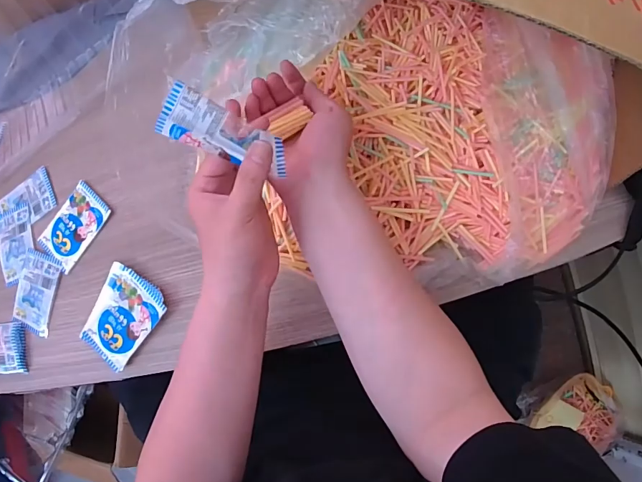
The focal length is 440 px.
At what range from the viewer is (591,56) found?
365 millimetres

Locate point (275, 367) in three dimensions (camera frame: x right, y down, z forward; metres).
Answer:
(-0.058, 0.166, 0.563)

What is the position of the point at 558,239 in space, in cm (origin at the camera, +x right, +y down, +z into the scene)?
(27.3, 0.1, 45.4)

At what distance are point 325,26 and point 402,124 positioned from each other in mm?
131

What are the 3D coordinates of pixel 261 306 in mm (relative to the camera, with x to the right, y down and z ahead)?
(-48, 54, 357)

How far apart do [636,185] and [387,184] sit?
0.328 meters

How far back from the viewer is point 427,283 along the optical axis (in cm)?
45.9

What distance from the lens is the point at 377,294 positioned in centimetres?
35.1

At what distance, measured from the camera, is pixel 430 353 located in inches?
13.31

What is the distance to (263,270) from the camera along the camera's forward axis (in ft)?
1.142

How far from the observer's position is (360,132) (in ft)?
1.538

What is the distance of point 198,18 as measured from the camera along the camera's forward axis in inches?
17.05

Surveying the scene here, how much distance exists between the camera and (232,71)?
482 mm

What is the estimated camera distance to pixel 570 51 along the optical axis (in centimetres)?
37.1

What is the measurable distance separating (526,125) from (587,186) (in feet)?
0.332

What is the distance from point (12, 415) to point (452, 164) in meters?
1.028
